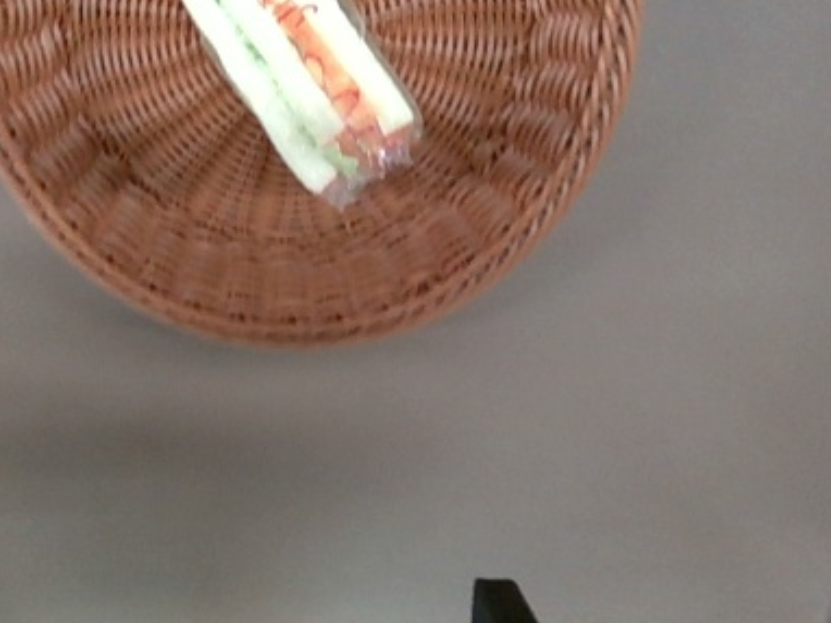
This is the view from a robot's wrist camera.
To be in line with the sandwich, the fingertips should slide 1.1 centimetres right.
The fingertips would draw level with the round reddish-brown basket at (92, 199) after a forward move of 26.5 centimetres.
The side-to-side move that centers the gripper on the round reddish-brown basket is 8.5 centimetres left.
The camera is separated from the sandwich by 32.0 centimetres.
